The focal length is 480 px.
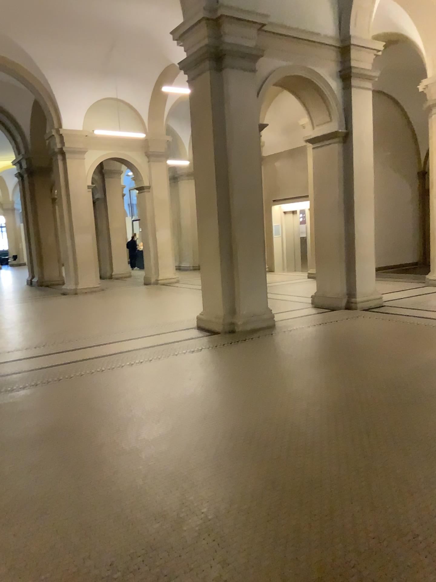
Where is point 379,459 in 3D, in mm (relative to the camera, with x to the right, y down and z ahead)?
(1061, 1141, 3154)

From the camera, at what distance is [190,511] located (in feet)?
8.83

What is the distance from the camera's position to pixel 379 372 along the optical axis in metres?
4.74

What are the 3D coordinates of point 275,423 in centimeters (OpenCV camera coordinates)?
(46, 109, 381)

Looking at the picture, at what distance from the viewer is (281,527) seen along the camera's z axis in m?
2.50

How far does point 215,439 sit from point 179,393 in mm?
1106

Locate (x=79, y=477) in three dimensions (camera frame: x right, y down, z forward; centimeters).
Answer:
(-90, 126, 315)

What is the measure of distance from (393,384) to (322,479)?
180 cm

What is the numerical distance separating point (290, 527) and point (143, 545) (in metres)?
0.76

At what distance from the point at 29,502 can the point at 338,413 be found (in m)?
2.35

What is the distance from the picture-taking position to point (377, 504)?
104 inches

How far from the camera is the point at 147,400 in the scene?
4500 millimetres

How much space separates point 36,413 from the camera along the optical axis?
435cm

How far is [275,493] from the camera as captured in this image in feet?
9.26

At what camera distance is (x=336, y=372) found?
4.85 meters

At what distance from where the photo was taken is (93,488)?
2988 millimetres
